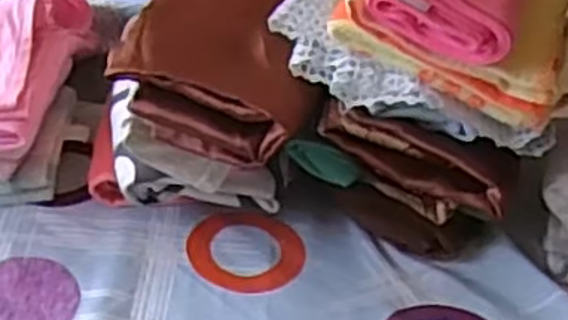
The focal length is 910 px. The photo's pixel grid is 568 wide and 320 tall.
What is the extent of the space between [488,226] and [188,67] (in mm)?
278

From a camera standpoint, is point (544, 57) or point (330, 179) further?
point (330, 179)

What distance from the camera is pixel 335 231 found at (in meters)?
0.756

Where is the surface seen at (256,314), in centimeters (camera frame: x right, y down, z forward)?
(-2.1, 11.6, 68.7)

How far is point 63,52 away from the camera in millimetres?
808

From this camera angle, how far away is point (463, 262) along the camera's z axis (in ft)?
2.352

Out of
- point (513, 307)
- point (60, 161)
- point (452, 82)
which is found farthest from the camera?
point (60, 161)

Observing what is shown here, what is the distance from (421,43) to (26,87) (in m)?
0.327

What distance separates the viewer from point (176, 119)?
25.83 inches

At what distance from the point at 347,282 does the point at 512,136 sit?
17.3 cm

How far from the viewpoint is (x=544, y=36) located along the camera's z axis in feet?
2.100

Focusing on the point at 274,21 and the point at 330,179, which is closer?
the point at 274,21

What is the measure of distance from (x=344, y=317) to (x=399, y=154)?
131 mm

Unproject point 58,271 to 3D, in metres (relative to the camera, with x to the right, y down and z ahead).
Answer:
(-0.179, 0.088, 0.717)

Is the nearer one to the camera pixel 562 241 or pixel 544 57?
pixel 544 57

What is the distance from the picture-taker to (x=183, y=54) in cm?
65.1

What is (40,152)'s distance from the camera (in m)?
0.769

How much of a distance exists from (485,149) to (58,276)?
1.120 feet

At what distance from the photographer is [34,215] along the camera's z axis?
0.764 m

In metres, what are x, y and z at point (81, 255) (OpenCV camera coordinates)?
(-0.163, 0.077, 0.728)

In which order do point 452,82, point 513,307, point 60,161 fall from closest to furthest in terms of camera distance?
point 452,82 < point 513,307 < point 60,161

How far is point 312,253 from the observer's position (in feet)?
2.413

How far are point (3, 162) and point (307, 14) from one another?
0.288 m
